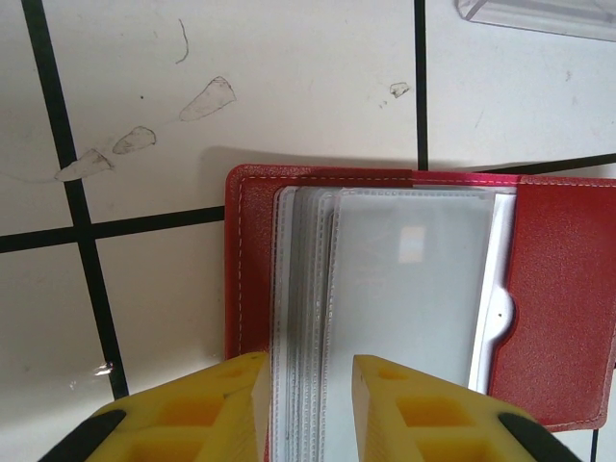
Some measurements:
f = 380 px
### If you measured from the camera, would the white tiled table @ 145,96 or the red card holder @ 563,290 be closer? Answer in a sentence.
In the comparison between the white tiled table @ 145,96 and the red card holder @ 563,290, the closer to the camera is the white tiled table.

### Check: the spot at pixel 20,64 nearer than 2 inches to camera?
No

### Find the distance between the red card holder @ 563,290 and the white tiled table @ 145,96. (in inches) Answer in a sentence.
In the real scene, the red card holder @ 563,290 and the white tiled table @ 145,96 are separated by 6.2 inches, point to point.

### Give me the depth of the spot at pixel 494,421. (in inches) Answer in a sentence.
Relative to the camera, the spot at pixel 494,421 sits at a depth of 2.4 inches.

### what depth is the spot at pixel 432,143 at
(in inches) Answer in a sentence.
The range from the camera to the spot at pixel 432,143 is 4.8 inches.

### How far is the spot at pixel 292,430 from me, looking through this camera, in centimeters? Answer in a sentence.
The spot at pixel 292,430 is at a depth of 11.6 centimeters.

